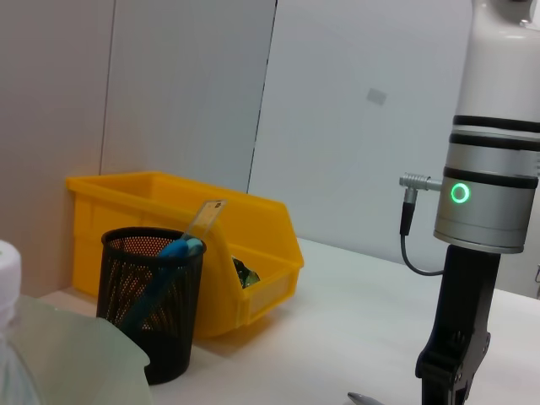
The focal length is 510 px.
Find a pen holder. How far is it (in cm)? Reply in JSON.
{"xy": [148, 291], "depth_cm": 39.0}
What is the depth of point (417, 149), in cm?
84.5
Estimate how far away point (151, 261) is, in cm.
38.1
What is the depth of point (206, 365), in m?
0.444
